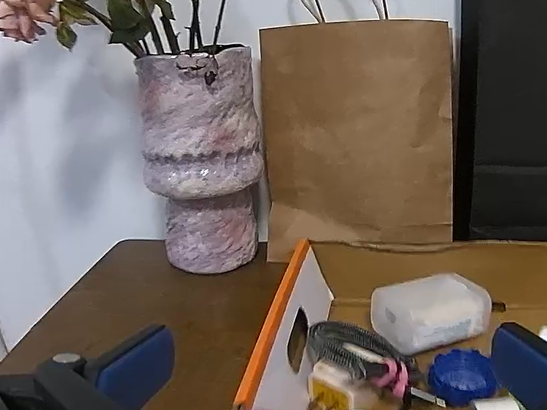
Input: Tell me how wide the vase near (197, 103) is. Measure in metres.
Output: 0.130 m
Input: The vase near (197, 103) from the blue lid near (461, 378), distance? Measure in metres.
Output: 0.347 m
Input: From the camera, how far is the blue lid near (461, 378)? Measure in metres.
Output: 0.341 m
